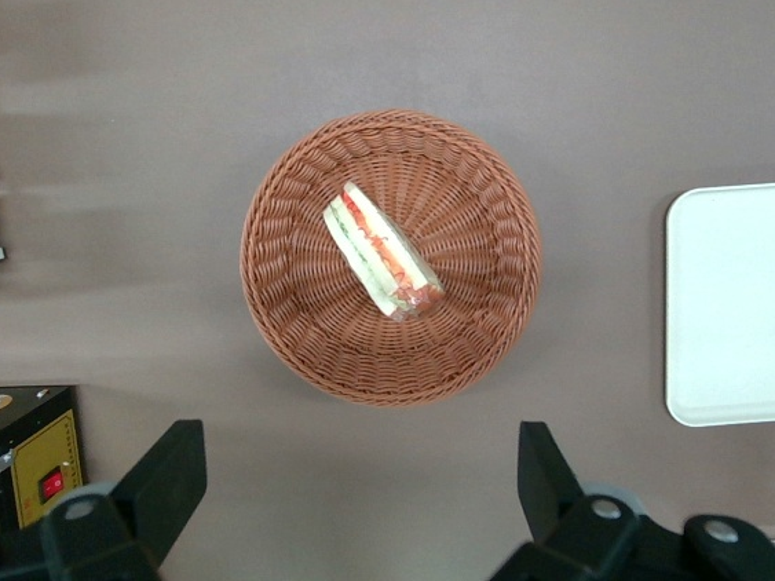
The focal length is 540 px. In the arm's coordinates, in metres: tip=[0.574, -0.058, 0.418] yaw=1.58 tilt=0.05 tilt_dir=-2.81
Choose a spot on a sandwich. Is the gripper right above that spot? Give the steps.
Sandwich: pixel (380, 255)
Going straight down, the gripper lands at: (395, 277)
Gap right in the picture ≈ -0.013 m
Gap up in the picture ≈ 0.017 m
Picture right, in the arm's axes = (cos(yaw), sin(yaw)) = (cos(1.58), sin(1.58)) = (-0.009, 1.000)
Picture up, in the arm's axes = (-sin(yaw), cos(yaw)) = (-1.000, -0.009)
Move = gap right · picture right + gap up · picture up = -0.013 · (-0.009, 1.000) + 0.017 · (-1.000, -0.009) = (-0.017, -0.013) m
Target = tip + move = (0.574, -0.058) + (-0.017, -0.013) = (0.557, -0.071) m
Distance to move = √((-0.017)² + (-0.013)²) = 0.021 m
Lined up (within 0.02 m)? 0.021 ≥ 0.02, so no
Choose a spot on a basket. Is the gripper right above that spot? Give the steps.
Basket: pixel (293, 320)
Going straight down, the gripper lands at: (395, 277)
Gap right in the picture ≈ -0.110 m
Gap up in the picture ≈ -0.059 m
Picture right, in the arm's axes = (cos(yaw), sin(yaw)) = (cos(1.58), sin(1.58)) = (-0.009, 1.000)
Picture up, in the arm's axes = (-sin(yaw), cos(yaw)) = (-1.000, -0.009)
Move = gap right · picture right + gap up · picture up = -0.110 · (-0.009, 1.000) + (-0.059) · (-1.000, -0.009) = (0.060, -0.109) m
Target = tip + move = (0.574, -0.058) + (0.060, -0.109) = (0.634, -0.167) m
Distance to move = √(0.060² + (-0.109)²) = 0.124 m
Lined up (within 0.02 m)? 0.124 ≥ 0.02, so no
